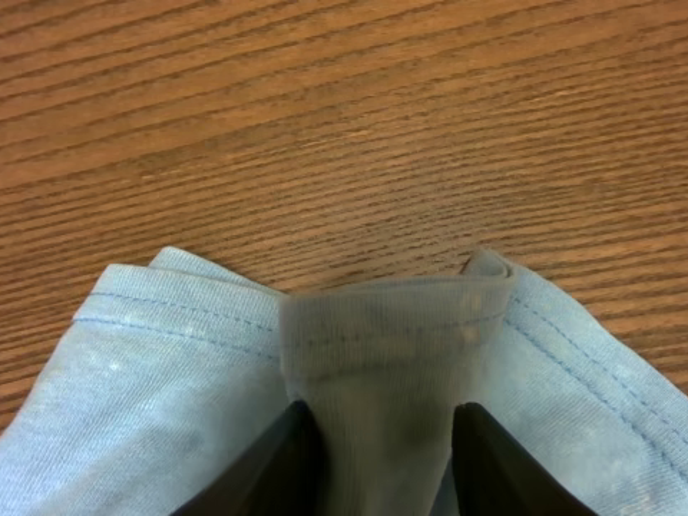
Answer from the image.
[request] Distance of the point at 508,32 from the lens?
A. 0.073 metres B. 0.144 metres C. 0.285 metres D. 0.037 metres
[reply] B.
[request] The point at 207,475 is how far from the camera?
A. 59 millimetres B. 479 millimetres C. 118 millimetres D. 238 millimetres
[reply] C.
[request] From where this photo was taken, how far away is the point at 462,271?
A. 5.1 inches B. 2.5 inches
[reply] A.
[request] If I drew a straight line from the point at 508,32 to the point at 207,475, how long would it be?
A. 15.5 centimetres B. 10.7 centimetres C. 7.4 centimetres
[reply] A.
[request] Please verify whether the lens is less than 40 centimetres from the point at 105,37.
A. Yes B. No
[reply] A.
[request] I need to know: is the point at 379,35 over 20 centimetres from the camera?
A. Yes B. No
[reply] B.
